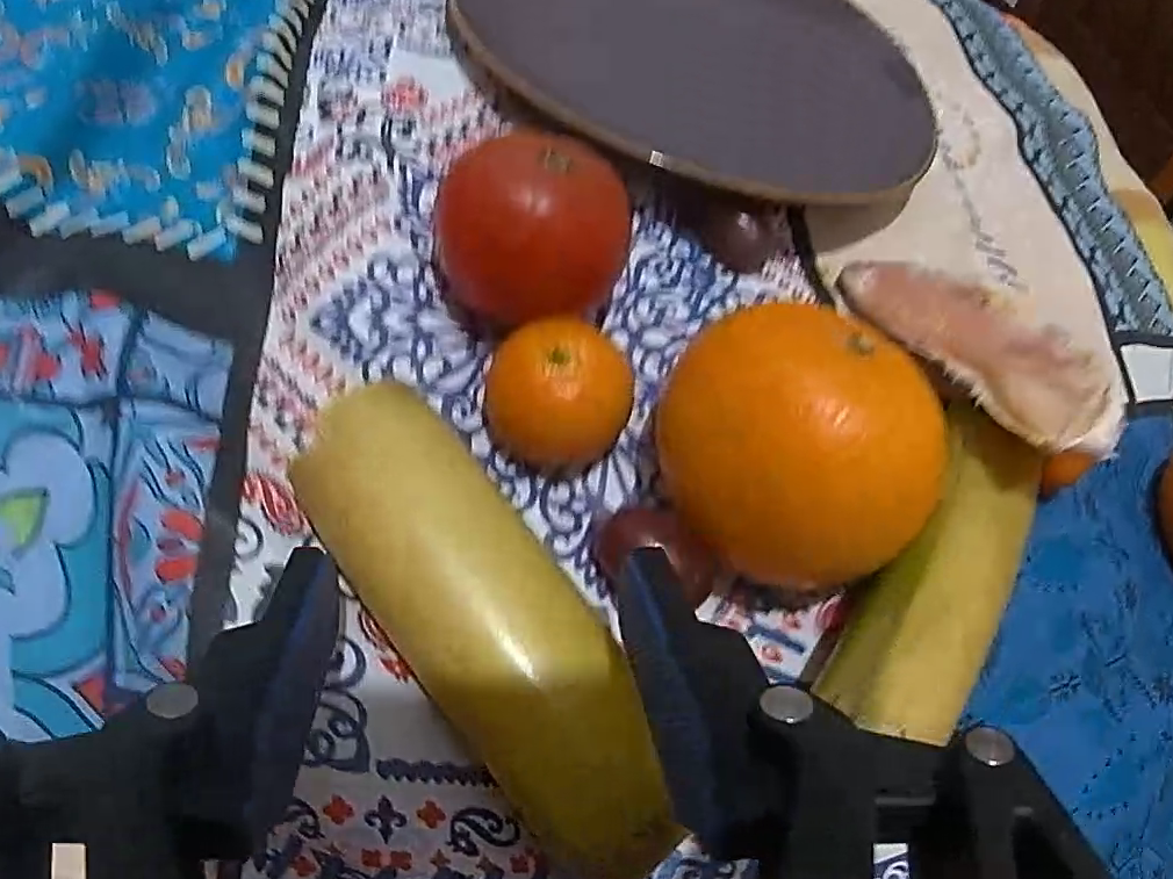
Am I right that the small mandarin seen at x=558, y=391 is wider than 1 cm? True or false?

True

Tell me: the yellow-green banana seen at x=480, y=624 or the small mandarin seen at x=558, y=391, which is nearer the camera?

Pretty sure it's the yellow-green banana.

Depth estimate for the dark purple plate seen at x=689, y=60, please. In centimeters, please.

Looks like 24.5 cm.

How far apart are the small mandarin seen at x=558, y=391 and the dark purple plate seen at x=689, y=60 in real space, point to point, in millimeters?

Roughly 168 mm.

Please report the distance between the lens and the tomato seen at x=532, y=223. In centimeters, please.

Roughly 15.7 cm.

